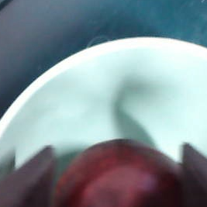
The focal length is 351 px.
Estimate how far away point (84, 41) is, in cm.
18.8
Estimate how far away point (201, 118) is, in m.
0.150
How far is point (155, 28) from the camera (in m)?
0.194
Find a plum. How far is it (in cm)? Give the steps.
Position in the image: (120, 201)
Edge pixels: (53, 197), (183, 197)
Size in the image = 183 - 53 = 130 px
Physical size ~ 4.0 cm
Depth = focal length * physical size / size in the image = 351 * 4.0 / 130 = 10.8 cm
